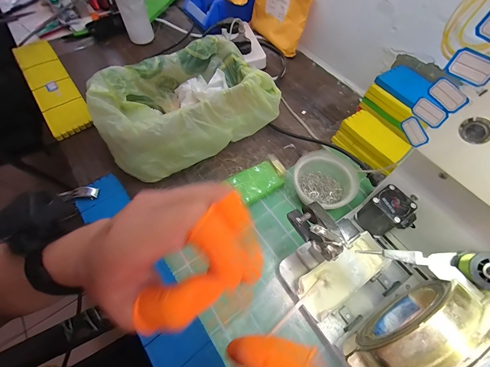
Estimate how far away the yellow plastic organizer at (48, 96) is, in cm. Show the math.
Edges: (31, 43), (76, 133)
True size ≈ 23.3 cm
Apparent size = sqrt((76 - 31)^2 + (133 - 43)^2) = 101 px
Focal length ≈ 250 px
Distance from the camera = focal length * true size / apparent size = 250 * 23.3 / 101 = 57.7 cm
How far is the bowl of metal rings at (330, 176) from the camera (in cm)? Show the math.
Edges: (293, 181), (359, 181)
True size ≈ 11.0 cm
Apparent size = 359 - 293 = 66 px
Distance from the camera = focal length * true size / apparent size = 250 * 11.0 / 66 = 41.7 cm
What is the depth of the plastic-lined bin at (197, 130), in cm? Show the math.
Edges: (107, 147), (268, 74)
True size ≈ 32.3 cm
Apparent size = sqrt((268 - 107)^2 + (147 - 74)^2) = 177 px
Distance from the camera = focal length * true size / apparent size = 250 * 32.3 / 177 = 45.6 cm
